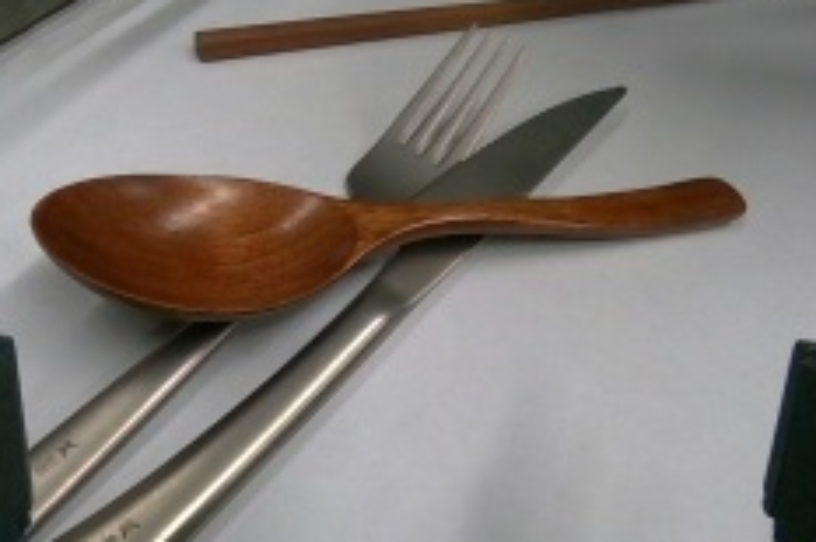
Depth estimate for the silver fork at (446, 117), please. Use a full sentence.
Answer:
In this image, the depth of the silver fork at (446, 117) is roughly 8.8 inches.
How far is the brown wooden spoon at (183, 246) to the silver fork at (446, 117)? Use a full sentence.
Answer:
The silver fork at (446, 117) lies at a distance from the brown wooden spoon at (183, 246) of about 4.2 inches.
